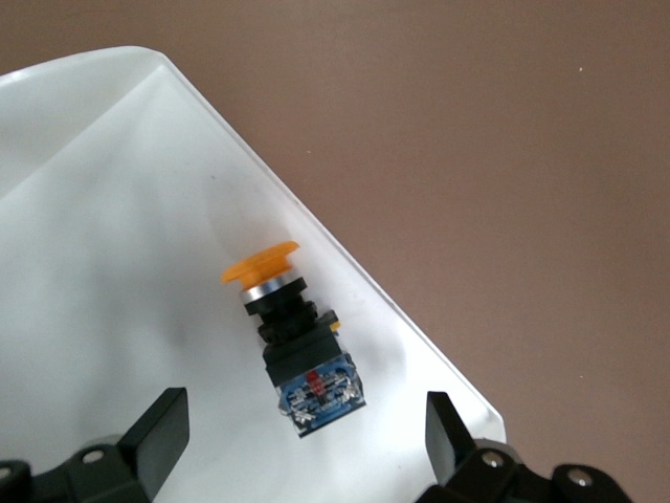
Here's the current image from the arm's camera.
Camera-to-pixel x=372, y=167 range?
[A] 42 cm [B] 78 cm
[A] 42 cm
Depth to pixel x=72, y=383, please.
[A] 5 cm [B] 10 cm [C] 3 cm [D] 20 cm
[D] 20 cm
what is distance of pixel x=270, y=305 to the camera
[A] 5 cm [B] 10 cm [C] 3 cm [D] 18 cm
[D] 18 cm
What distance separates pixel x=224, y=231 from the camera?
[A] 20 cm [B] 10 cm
[A] 20 cm
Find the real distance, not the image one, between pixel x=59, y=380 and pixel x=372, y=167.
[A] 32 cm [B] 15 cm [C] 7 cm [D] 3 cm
[A] 32 cm
